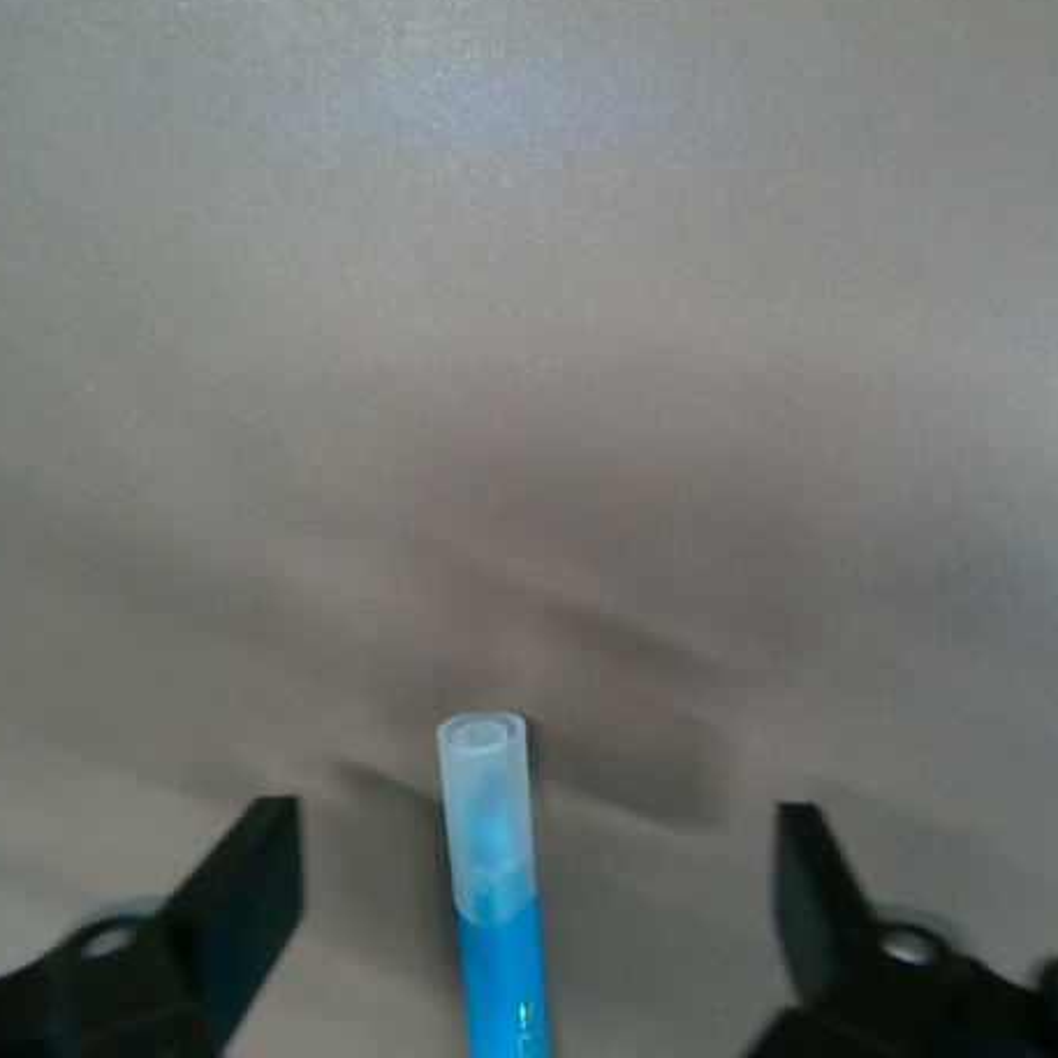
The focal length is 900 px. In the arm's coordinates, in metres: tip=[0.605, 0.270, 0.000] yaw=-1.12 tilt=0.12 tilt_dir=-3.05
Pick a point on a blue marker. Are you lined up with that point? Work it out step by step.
Blue marker: pixel (489, 816)
Spot straight below the gripper: (547, 822)
Error right in the picture ≈ -0.009 m
Error up in the picture ≈ 0.006 m
Picture right, in the arm's axes = (cos(yaw), sin(yaw)) = (cos(-1.12), sin(-1.12)) = (0.436, -0.900)
Picture up, in the arm's axes = (-sin(yaw), cos(yaw)) = (0.900, 0.436)
Move = error right * picture right + error up * picture up = -0.009 * (0.436, -0.900) + 0.006 * (0.900, 0.436) = (0.001, 0.011) m
Goal = tip + move = (0.605, 0.270) + (0.001, 0.011) = (0.606, 0.281) m
Distance to move = sqrt(0.001^2 + 0.011^2) = 0.011 m
Lined up (within 0.02 m)? 0.011 < 0.02, so yes
